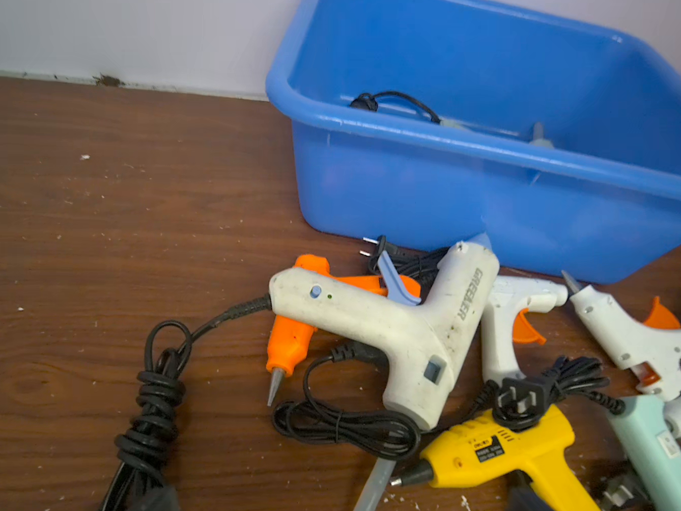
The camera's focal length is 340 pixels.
**The big white glue gun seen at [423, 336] is where the gun handle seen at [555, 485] has to end up. Which way does it move, left or right?**
Left.

**Should the robot shift its gripper right or left to close the space between the gripper and the orange trigger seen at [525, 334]?**
Right.

**With respect to the picture, does the orange trigger head down or up to reach the gun handle?**
Down.

**If someone slid the big white glue gun over to the gun handle, would it travel up or down in the frame?**
Down.

